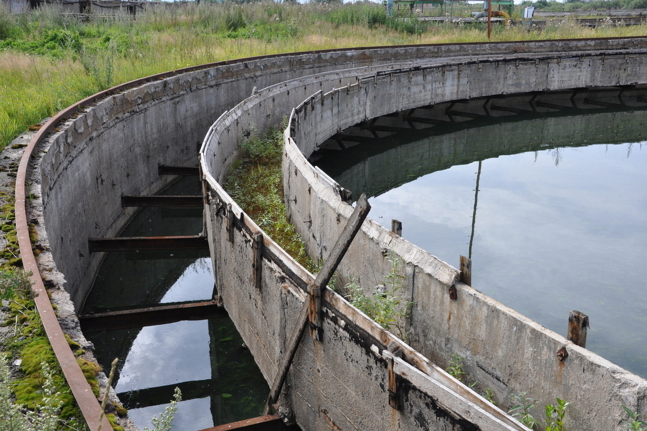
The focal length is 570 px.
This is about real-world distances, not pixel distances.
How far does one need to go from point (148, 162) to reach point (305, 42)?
12.6 m

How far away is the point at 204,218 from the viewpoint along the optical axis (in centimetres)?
894

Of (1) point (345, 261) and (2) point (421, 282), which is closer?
(2) point (421, 282)

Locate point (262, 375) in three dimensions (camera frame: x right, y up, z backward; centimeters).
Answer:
(-74, -193, -685)

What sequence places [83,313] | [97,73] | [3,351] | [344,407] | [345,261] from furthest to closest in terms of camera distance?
[97,73] > [83,313] > [345,261] > [344,407] > [3,351]

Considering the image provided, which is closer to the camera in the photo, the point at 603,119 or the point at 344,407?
the point at 344,407

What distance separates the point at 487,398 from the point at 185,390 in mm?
3675

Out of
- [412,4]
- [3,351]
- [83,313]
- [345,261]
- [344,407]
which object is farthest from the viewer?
[412,4]

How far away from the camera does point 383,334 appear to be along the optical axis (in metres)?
4.09

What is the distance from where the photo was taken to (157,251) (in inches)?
416

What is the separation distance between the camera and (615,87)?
22.8 meters

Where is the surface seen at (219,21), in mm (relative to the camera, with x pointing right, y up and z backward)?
(-4499, 8381, -24531)

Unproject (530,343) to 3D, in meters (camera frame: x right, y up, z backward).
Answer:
(1.53, -0.95, -4.19)

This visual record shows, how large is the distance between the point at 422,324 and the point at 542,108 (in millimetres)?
19277

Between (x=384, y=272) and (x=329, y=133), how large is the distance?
932 cm

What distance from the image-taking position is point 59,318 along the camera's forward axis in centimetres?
404

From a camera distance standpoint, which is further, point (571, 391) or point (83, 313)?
point (83, 313)

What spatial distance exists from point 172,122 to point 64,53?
14.9 ft

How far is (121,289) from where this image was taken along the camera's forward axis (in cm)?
910

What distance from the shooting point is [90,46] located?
1606 cm

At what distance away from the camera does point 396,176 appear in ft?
47.5

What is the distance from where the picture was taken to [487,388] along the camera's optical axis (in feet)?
15.5

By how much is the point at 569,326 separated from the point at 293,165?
16.1ft
